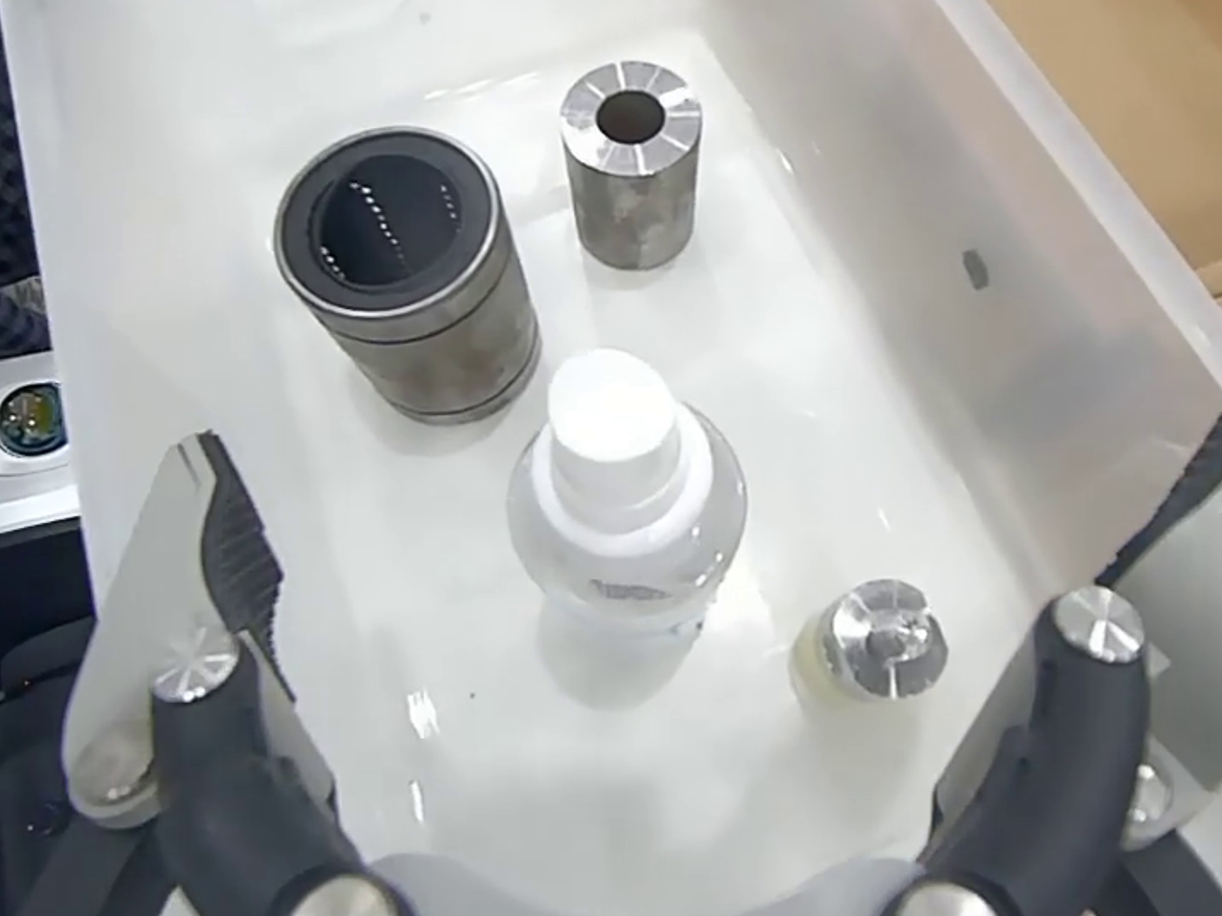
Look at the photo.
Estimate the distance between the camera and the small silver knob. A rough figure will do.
about 0.17 metres
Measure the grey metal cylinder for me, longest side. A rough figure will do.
about 0.06 metres
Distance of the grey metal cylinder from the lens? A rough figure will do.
about 0.21 metres
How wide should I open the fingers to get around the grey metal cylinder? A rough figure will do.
about 0.03 metres
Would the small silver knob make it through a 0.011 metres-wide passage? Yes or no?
no
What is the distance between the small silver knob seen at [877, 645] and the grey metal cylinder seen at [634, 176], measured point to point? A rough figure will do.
about 0.13 metres
